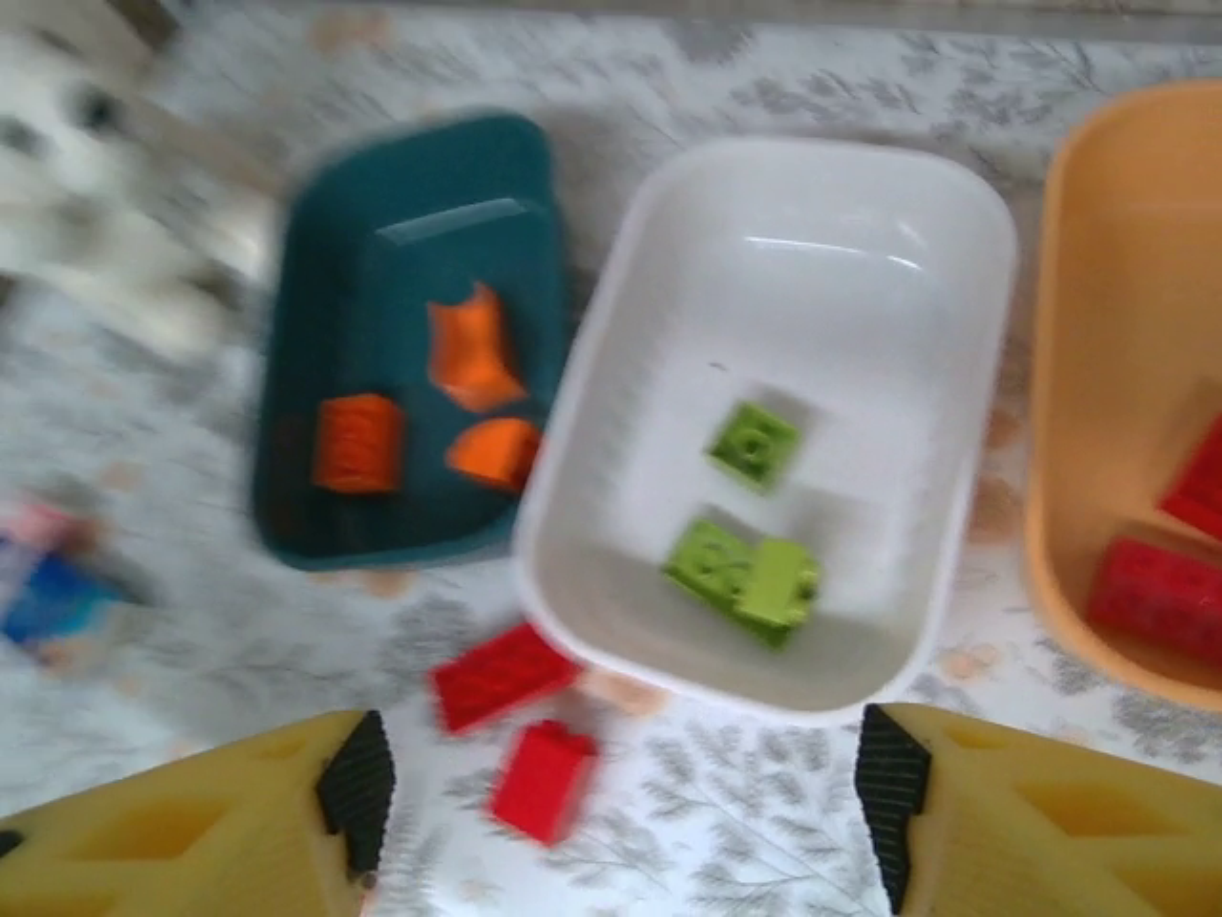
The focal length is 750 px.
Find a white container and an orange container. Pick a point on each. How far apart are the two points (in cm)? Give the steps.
White container: pixel (839, 172), depth ≈ 33.9 cm
Orange container: pixel (1100, 287), depth ≈ 33.8 cm
Offset across the image ≈ 13.1 cm
Depth offset = 33.9 − 33.8 = 0.1 cm
Total distance = √(offset across the image² + depth offset²) = √(13.1² + 0.1²) = 13.1 cm
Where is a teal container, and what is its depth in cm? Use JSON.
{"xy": [411, 193], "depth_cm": 44.1}
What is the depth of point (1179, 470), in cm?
30.5
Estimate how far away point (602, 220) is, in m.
0.433
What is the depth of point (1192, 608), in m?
0.272
